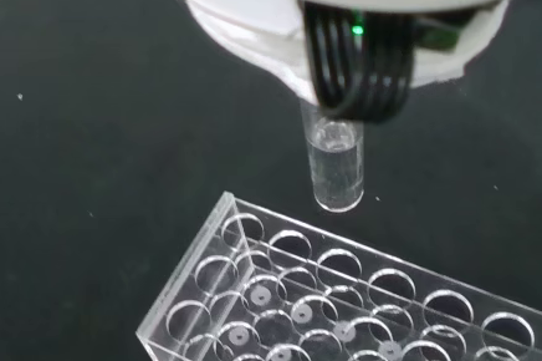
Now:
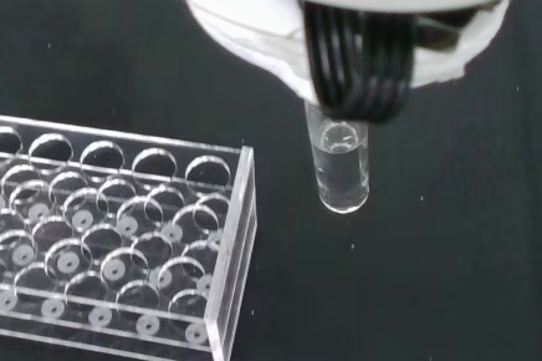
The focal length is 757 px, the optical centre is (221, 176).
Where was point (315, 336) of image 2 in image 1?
out of view
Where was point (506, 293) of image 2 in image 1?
out of view
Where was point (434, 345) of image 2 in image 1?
out of view
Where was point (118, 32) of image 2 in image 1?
out of view
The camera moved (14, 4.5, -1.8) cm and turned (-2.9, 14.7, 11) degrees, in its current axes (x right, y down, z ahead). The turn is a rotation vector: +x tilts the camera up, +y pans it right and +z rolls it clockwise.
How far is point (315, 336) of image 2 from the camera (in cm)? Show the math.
Match in image 1: out of view, so can't triangulate
Estimated depth ≈ 35.9 cm
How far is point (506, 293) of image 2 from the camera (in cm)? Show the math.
Match in image 1: out of view, so can't triangulate
Estimated depth ≈ 36.6 cm
